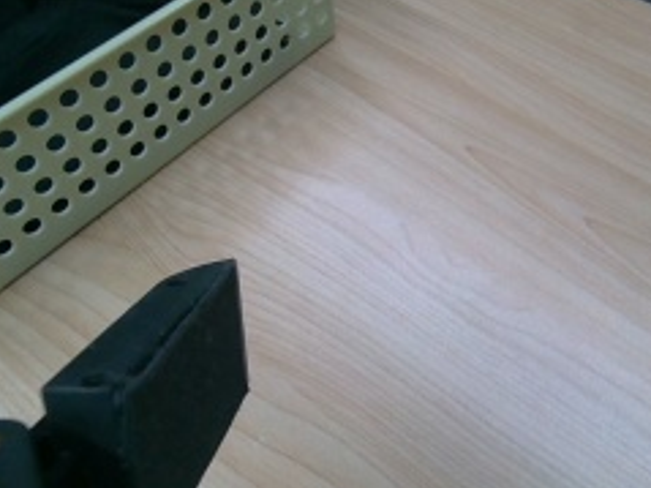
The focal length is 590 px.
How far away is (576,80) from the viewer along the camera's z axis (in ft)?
1.112

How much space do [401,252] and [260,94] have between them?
0.138m

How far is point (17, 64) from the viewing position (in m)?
0.330

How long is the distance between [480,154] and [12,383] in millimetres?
249

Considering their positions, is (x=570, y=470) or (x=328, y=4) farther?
(x=328, y=4)

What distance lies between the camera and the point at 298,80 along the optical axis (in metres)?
0.363

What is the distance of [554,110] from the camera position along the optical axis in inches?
12.93

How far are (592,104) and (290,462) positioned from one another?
25.4 cm

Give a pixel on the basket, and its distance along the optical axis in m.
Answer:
[115, 126], 0.297 m

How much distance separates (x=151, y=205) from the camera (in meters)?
0.324

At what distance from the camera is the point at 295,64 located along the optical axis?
14.44 inches

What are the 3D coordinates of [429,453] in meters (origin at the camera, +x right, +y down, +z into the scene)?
(0.042, 0.086, 0.236)

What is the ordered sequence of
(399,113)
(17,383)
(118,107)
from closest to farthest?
1. (17,383)
2. (118,107)
3. (399,113)

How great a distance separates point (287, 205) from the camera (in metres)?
0.314

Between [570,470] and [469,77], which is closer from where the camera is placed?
[570,470]

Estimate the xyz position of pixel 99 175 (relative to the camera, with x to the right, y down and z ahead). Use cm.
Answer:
(-10.7, -3.3, 30.6)

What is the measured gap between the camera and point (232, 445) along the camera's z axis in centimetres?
25.0

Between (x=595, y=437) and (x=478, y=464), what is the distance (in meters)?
0.050
